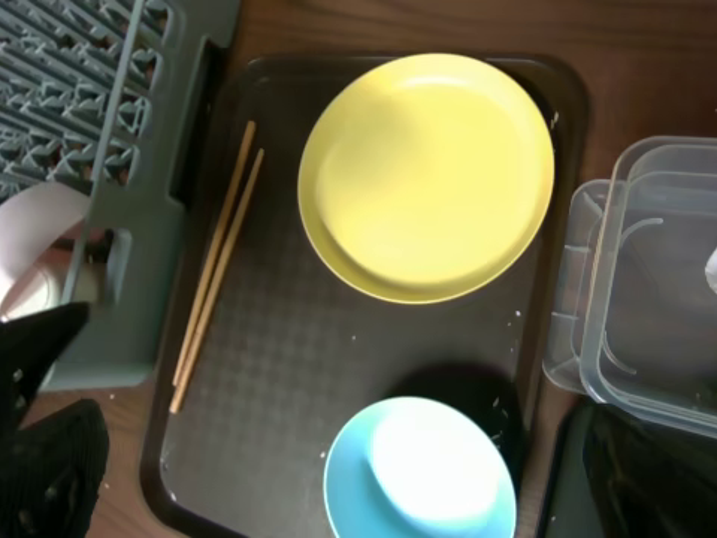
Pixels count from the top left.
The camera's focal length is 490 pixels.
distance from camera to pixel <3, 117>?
51.2 centimeters
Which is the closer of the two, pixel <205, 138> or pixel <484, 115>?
Pixel <484, 115>
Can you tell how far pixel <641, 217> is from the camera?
32.3 centimeters
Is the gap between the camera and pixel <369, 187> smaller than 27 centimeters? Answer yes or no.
No
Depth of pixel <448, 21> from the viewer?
38.5 centimeters
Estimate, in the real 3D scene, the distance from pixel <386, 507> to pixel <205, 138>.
34.2 centimeters
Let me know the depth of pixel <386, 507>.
34.6 centimeters
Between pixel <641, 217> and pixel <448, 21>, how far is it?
20.8 centimeters
